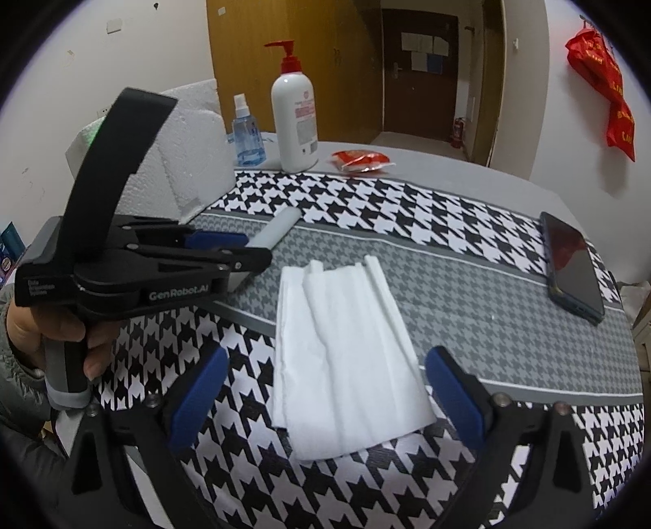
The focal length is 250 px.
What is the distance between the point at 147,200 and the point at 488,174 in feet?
1.581

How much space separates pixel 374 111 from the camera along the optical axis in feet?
8.707

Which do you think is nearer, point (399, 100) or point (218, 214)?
point (218, 214)

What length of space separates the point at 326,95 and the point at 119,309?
74.11 inches

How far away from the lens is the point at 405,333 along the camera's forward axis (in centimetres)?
13.3

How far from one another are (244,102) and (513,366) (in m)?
0.462

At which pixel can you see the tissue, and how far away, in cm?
(346, 358), 12.7 cm

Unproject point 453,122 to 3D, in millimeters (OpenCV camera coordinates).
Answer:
(1803, -2196, 2705)

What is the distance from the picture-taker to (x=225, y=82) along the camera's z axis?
3.732 feet

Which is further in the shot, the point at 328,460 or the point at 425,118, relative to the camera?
the point at 425,118

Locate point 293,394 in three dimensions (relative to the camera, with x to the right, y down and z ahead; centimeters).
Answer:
(-1.6, 5.9, 11.5)

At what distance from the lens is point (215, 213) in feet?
0.895

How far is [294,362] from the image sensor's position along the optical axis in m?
0.129

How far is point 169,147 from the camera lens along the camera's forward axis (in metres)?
0.200

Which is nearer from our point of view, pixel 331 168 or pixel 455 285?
pixel 455 285

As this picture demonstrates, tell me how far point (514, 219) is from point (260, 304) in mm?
297

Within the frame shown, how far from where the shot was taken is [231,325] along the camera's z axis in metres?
0.162

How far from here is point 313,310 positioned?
0.500ft
